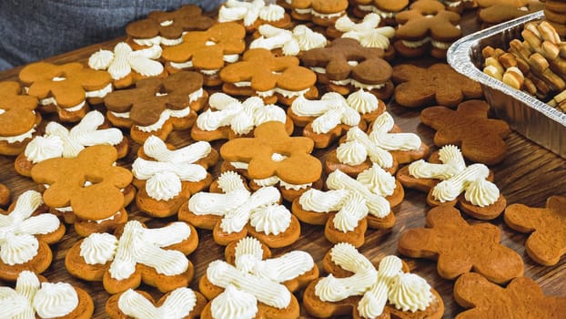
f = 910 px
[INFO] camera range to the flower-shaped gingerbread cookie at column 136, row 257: 60.7 centimetres
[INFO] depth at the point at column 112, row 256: 61.2 centimetres
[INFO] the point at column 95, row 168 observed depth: 67.4 centimetres
